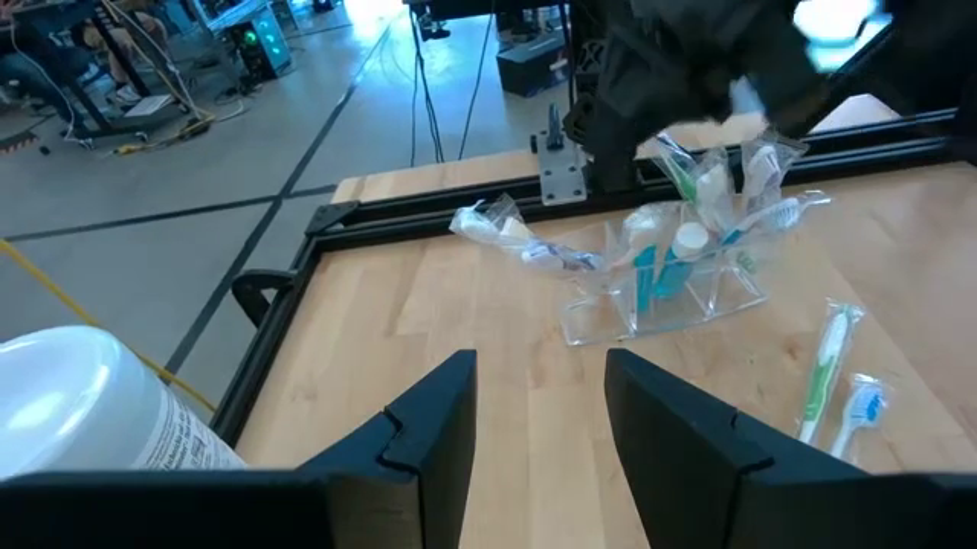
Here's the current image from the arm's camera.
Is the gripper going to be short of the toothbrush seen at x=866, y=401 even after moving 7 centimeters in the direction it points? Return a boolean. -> true
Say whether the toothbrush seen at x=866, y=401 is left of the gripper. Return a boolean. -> false
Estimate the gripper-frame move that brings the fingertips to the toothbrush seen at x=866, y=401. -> 23.6 centimeters right, 13.1 centimeters down and 18.0 centimeters forward
